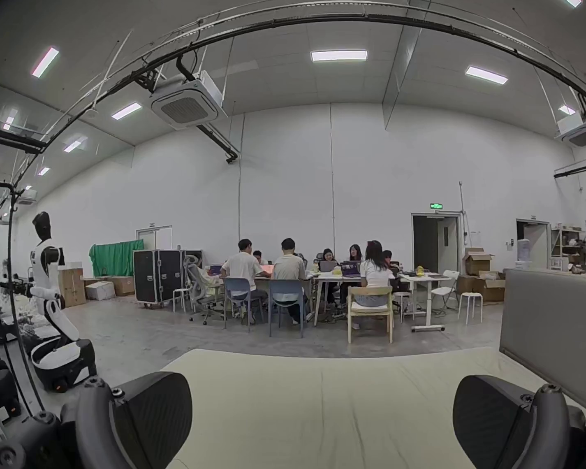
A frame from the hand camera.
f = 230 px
How far does the camera sit from point 304,239 in metres? Just the number.
=> 6.07
How far is point 386,170 from where the picture was taken in metres? Just the number.
=> 5.82
From where this photo was taken, how far away is point 208,211 in metres? Just the number.
=> 6.65
What's the distance to point 257,218 from the camera position in metres? Just the number.
=> 6.35
